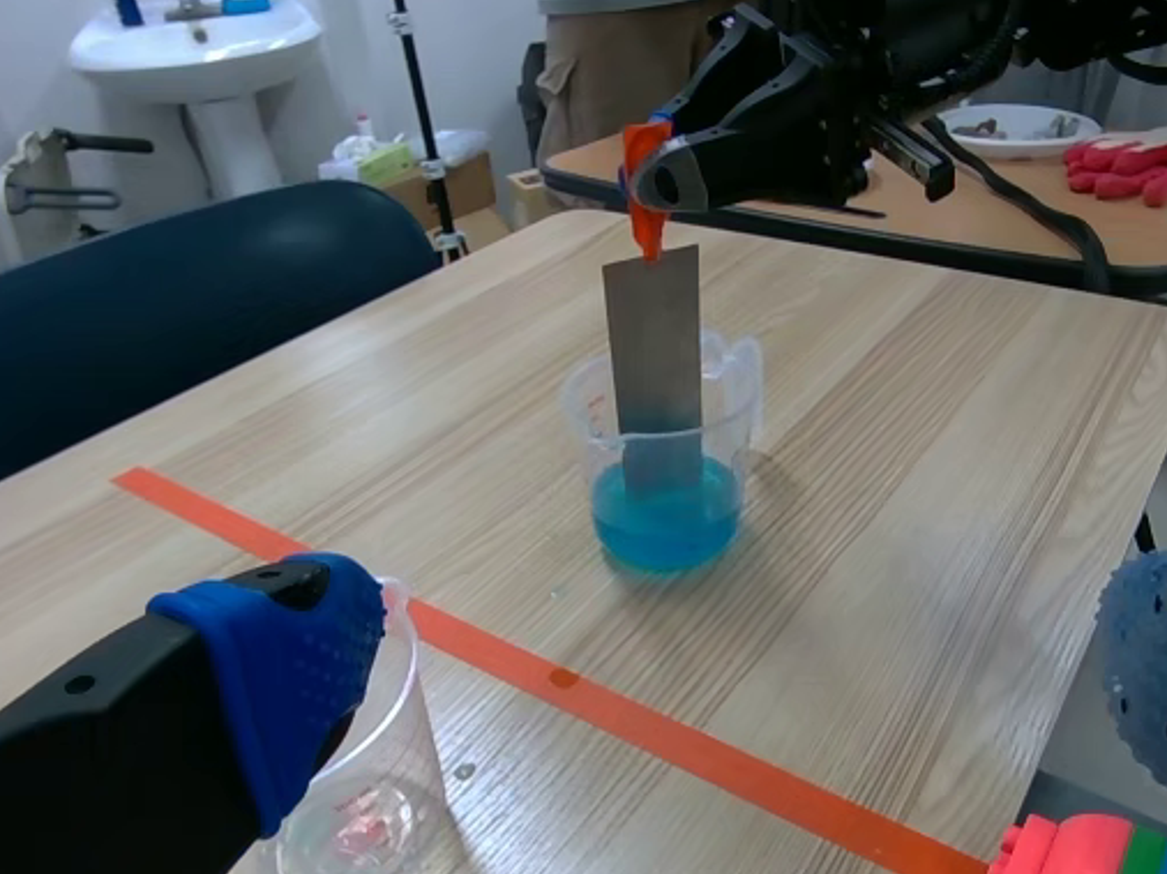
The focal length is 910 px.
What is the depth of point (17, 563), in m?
0.49
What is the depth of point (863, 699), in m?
0.38
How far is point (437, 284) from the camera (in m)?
0.78
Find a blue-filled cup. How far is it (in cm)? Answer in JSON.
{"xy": [665, 490], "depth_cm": 41.8}
